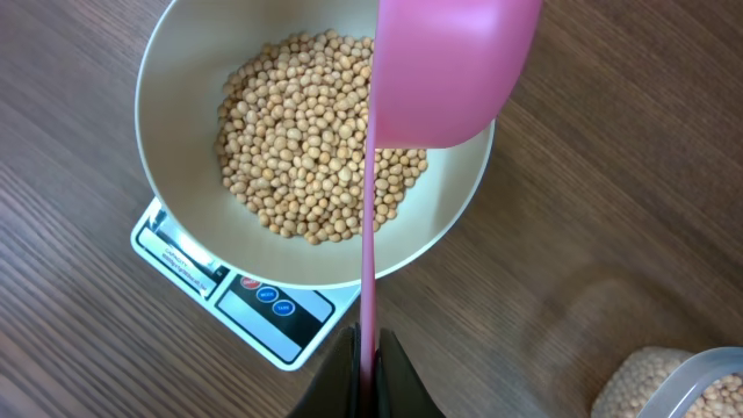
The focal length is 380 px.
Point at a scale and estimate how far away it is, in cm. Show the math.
Position in the image: (282, 318)
Edges: (132, 246), (329, 331)
Size in the image = √((329 - 132)² + (331 - 246)²) = 215 px
True size ≈ 15.0 cm
Depth = focal length × true size / size in the image = 380 × 15.0 / 215 = 26.5 cm
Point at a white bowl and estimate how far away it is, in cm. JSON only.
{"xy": [210, 35], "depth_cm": 19.9}
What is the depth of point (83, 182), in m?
0.28
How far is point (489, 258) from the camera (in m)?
0.27
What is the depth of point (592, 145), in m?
0.27
